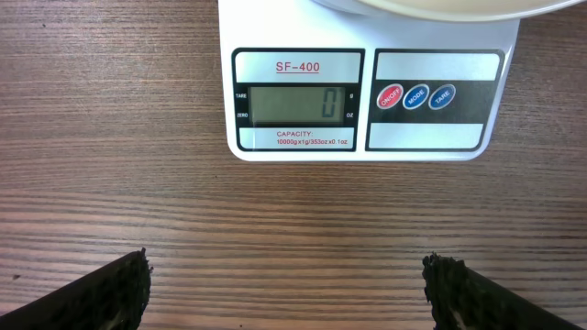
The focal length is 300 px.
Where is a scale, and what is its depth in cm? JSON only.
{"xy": [355, 87], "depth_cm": 15.8}
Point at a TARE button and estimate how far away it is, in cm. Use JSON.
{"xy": [443, 96], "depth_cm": 16.1}
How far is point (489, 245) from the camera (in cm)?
21.0
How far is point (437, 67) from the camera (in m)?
0.156
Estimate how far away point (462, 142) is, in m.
0.171
